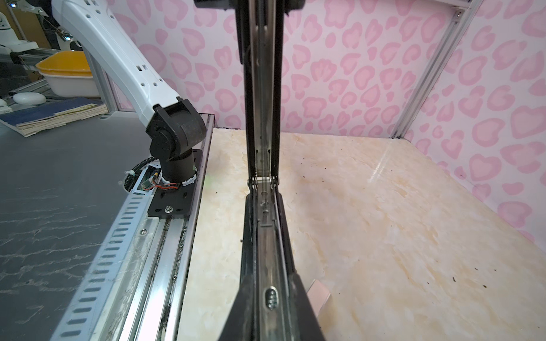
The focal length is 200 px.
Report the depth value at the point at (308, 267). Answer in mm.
~321 millimeters

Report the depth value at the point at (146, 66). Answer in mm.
~324 millimeters

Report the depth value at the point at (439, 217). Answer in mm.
~458 millimeters

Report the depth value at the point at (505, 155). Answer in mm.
~513 millimeters

